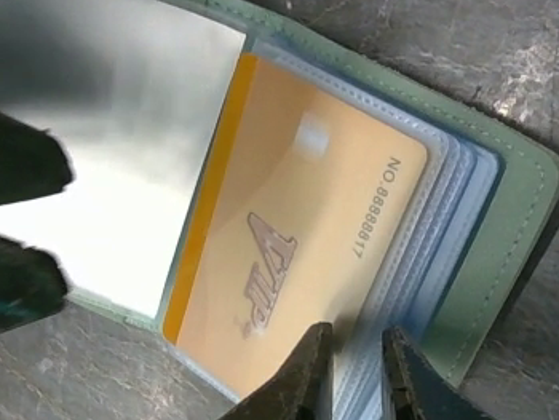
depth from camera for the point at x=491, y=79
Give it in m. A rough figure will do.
0.13m
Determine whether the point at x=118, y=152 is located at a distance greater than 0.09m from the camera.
Yes
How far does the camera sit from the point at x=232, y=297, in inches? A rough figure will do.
7in
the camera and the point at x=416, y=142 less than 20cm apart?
Yes
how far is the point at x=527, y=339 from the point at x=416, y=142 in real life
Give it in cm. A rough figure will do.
5cm
